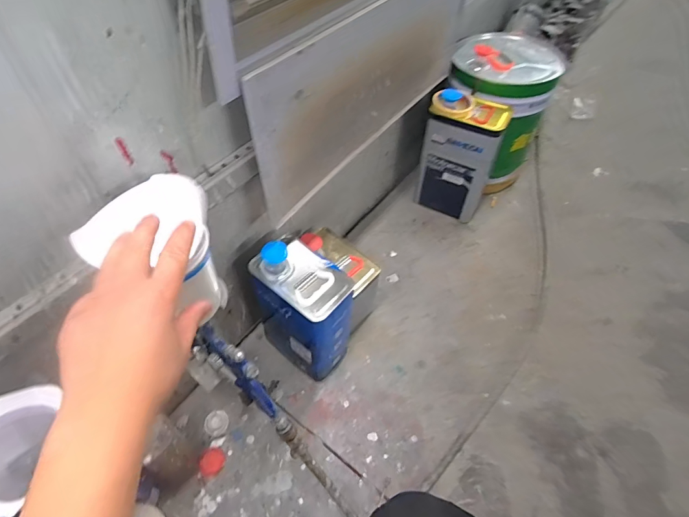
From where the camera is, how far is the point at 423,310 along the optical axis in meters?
0.930

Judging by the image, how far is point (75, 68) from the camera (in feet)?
1.183

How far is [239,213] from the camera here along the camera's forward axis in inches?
26.34

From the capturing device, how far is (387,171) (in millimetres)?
1096

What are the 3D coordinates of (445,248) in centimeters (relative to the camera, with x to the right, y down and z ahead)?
(25.8, -2.9, 107.4)

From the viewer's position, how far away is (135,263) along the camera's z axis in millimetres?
309

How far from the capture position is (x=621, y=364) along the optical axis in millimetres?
904

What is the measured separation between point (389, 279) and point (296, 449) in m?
0.523

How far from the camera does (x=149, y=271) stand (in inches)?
12.05

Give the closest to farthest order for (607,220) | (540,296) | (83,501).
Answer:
(83,501)
(540,296)
(607,220)

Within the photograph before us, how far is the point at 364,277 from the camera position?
0.822m

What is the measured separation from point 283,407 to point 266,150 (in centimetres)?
52.5

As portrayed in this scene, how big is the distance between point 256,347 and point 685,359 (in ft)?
2.969

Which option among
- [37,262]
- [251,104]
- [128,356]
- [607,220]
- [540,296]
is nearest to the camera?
[128,356]

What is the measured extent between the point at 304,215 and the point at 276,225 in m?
0.345

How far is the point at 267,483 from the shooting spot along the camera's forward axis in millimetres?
734

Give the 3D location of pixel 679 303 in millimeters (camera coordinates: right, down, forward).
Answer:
(760, 99, 992)

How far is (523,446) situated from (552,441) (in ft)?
0.185

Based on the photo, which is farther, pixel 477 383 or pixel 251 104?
pixel 477 383

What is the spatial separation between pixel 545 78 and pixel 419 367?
73.9 centimetres

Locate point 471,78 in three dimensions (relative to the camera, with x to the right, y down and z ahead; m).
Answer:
(0.310, -0.444, 1.004)

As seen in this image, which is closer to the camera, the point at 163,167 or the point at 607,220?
the point at 163,167

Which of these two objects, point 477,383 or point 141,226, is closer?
point 141,226
